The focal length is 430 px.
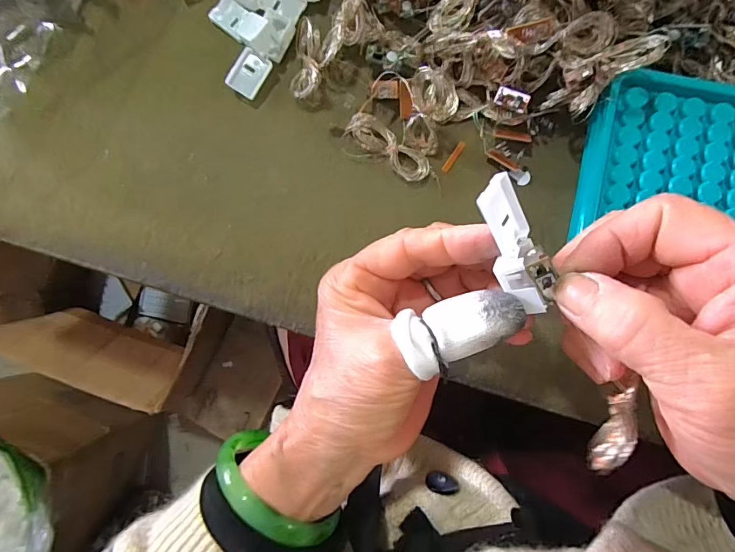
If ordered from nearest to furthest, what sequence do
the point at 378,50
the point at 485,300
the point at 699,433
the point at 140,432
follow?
the point at 699,433 < the point at 485,300 < the point at 378,50 < the point at 140,432

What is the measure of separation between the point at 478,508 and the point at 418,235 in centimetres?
18.2

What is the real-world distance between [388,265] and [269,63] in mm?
170

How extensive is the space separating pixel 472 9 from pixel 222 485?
0.286 metres

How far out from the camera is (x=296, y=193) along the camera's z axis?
27.0cm

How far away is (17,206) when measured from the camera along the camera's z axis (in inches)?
11.06

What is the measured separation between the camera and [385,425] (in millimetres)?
182

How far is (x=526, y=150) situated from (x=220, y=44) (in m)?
0.210

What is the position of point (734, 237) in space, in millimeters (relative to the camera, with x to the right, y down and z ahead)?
(114, -12, 135)

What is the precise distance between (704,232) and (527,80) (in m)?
0.159

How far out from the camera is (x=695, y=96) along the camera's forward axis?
0.791ft

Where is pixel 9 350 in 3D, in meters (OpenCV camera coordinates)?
(-0.563, 0.118, 0.681)

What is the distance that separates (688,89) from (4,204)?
1.384 ft

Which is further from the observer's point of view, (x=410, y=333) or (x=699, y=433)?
(x=410, y=333)

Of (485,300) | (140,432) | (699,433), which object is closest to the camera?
(699,433)

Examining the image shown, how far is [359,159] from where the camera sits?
0.897 feet

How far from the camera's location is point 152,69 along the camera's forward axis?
0.287 meters

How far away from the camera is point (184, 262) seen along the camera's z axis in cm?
27.2

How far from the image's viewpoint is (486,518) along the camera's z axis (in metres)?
0.260

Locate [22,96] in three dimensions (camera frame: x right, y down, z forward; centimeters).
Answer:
(-22.6, -11.7, 28.3)

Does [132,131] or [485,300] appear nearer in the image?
[485,300]

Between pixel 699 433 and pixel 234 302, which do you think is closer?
pixel 699 433

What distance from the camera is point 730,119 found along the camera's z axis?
24.0cm
